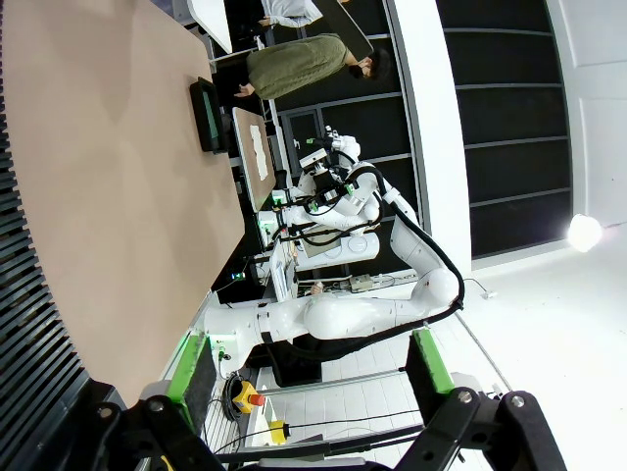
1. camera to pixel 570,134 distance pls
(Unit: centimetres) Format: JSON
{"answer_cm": 445.8}
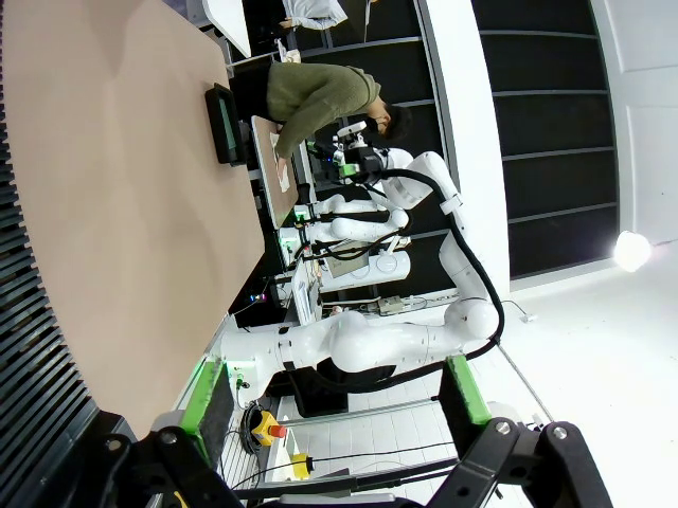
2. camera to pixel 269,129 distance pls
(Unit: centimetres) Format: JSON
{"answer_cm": 214.6}
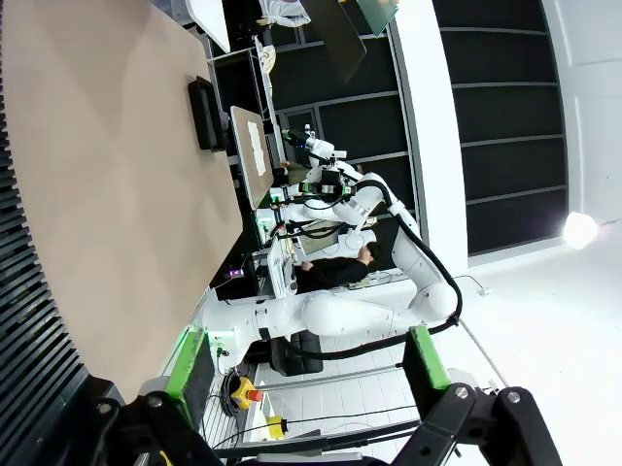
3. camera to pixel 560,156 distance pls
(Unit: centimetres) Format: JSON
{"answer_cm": 460.0}
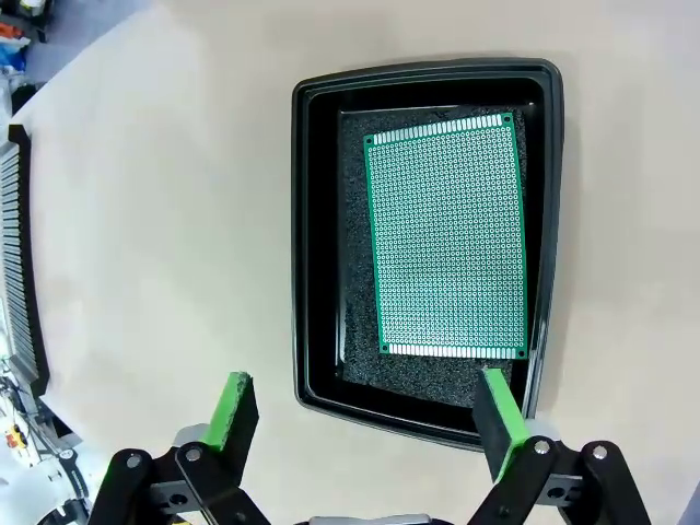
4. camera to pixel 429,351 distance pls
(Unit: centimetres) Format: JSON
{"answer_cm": 20.8}
